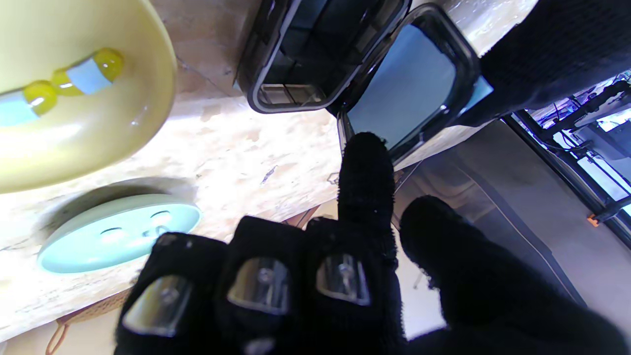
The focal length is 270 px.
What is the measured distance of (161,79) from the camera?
0.092 meters

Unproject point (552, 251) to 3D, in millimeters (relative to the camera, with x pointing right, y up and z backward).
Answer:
(588, -178, -628)

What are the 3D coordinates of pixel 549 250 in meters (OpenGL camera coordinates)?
(0.583, -0.175, -0.630)

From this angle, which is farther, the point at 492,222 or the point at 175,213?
the point at 492,222

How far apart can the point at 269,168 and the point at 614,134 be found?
46.53 inches

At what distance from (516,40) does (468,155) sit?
72.0cm

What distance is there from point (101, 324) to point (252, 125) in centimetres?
38.7

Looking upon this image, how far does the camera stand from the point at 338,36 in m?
0.127

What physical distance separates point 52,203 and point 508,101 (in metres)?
0.238

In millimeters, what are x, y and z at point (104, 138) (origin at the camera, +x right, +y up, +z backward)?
(-77, 15, -105)

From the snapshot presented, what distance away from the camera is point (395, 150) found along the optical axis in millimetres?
132

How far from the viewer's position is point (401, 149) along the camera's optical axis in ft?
0.421

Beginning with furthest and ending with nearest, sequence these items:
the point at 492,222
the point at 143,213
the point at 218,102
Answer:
the point at 492,222, the point at 143,213, the point at 218,102

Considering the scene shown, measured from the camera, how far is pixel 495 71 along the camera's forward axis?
12.1 cm

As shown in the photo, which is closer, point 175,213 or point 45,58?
point 45,58

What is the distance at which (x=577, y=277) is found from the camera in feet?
1.977

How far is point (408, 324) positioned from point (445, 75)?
0.476 metres

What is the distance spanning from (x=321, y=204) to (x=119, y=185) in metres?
0.416

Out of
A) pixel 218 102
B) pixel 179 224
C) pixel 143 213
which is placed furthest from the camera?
pixel 179 224

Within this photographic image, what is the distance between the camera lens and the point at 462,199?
692 millimetres

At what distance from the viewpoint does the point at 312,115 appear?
0.677ft

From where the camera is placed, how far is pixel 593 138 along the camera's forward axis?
0.866 m

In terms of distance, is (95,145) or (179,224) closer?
(95,145)
